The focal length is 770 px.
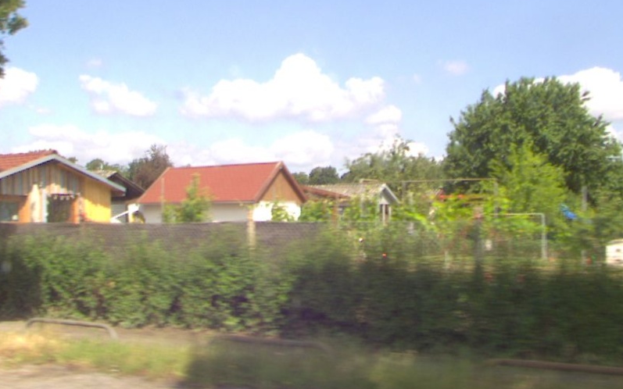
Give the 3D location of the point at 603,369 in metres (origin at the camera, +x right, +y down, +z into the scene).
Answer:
(2.89, 1.69, 7.88)

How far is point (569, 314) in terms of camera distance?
8165 millimetres

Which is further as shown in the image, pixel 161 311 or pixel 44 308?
pixel 44 308

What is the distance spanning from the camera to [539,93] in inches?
1812

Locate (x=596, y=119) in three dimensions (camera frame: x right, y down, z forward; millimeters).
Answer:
(15772, -3980, 44658)

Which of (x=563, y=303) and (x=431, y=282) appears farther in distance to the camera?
(x=431, y=282)

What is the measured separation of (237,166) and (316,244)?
56.9 feet

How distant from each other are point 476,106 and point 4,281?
41219 millimetres

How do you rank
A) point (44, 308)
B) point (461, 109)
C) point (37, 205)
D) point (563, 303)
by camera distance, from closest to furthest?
1. point (563, 303)
2. point (44, 308)
3. point (37, 205)
4. point (461, 109)

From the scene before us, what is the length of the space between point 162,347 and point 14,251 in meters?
5.33

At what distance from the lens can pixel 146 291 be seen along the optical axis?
1080 cm

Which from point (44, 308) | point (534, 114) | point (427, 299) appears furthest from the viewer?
point (534, 114)

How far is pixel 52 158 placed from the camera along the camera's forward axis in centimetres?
1811

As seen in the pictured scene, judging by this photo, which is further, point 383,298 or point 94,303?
point 94,303

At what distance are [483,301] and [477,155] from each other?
3938cm

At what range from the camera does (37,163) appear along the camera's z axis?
1765 centimetres

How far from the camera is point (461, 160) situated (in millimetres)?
47989

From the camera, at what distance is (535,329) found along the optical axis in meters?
8.31

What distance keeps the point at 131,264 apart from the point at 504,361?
17.7 ft

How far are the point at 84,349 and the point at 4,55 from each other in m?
6.25

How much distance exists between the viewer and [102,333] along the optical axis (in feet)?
33.6

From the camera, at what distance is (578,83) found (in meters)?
46.6

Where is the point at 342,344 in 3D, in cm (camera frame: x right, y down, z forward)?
(30, 143, 762)
